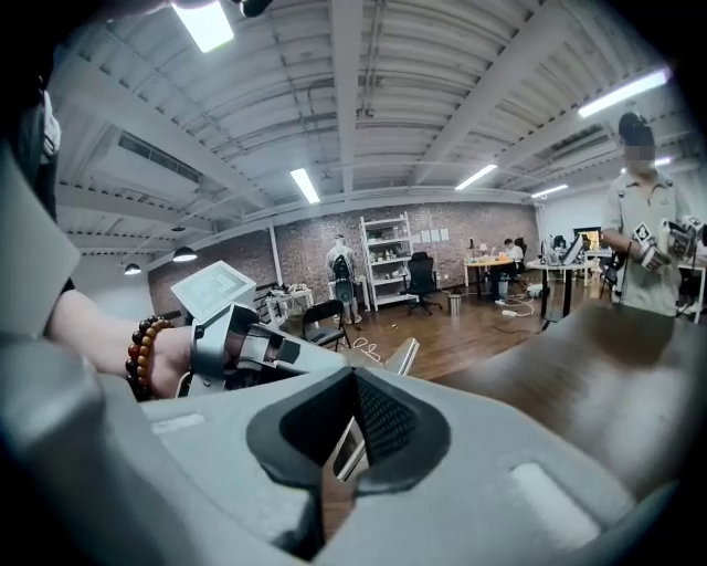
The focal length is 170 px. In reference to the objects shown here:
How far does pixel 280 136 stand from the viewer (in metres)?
1.713

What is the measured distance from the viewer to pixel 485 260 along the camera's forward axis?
2885 mm

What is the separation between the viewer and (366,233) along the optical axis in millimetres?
3564

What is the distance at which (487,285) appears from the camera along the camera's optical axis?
3.763m

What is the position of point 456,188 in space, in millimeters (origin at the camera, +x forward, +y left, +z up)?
(3057, -2237, 2150)

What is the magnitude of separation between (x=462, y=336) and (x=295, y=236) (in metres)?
3.998

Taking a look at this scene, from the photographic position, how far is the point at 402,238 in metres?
3.404

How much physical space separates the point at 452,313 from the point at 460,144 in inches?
123.07

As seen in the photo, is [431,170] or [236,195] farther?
[431,170]

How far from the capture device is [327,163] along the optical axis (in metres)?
2.644

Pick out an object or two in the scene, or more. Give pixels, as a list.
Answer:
- clip (400, 357)

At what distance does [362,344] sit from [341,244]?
1678mm

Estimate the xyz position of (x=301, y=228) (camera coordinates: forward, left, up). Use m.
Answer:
(3.919, 1.356, 1.426)

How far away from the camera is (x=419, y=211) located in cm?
396.8

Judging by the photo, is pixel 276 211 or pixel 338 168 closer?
pixel 338 168

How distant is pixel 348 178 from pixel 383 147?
2.751ft

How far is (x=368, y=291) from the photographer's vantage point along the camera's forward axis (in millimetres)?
3916

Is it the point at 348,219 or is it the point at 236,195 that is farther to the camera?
the point at 348,219
